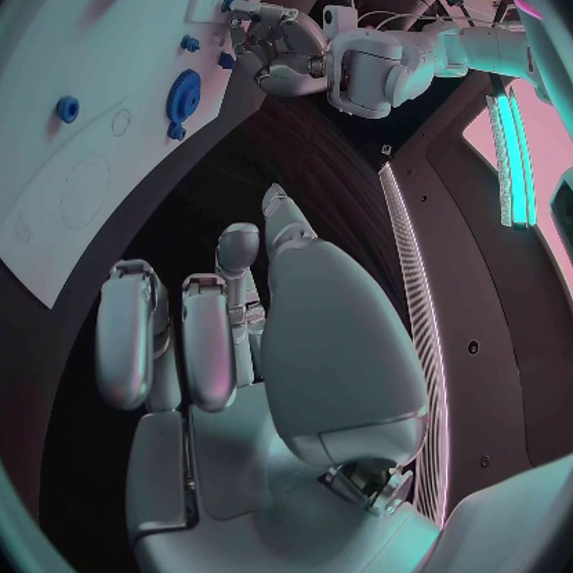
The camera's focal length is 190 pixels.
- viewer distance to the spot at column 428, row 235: 1.51 meters
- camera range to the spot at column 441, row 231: 1.39 meters
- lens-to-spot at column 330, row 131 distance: 1.90 meters
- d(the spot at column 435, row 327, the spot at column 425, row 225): 0.89 meters
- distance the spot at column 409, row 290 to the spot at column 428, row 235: 0.52 meters
